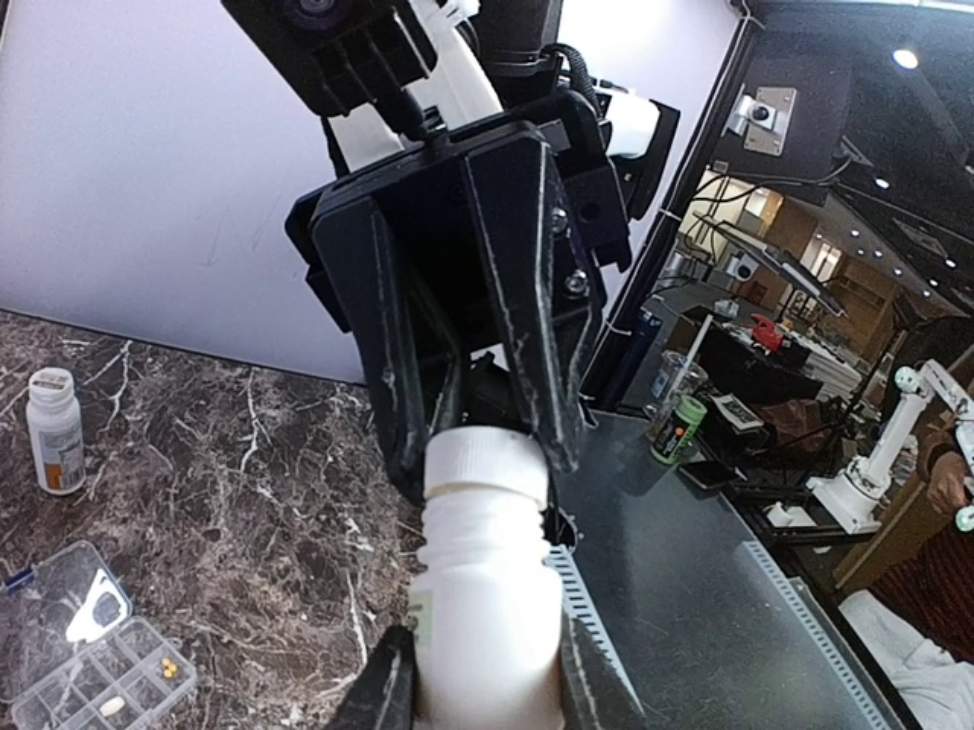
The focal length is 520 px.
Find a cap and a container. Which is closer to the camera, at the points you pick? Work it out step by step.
Cap: pixel (475, 455), depth ≈ 9.4 cm
Container: pixel (688, 414), depth ≈ 77.8 cm
Depths: 9.4 < 77.8
Answer: cap
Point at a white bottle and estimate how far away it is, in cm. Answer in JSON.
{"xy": [52, 406], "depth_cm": 31.6}
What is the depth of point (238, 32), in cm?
49.7
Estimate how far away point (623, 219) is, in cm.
15.1
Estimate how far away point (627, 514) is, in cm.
65.0
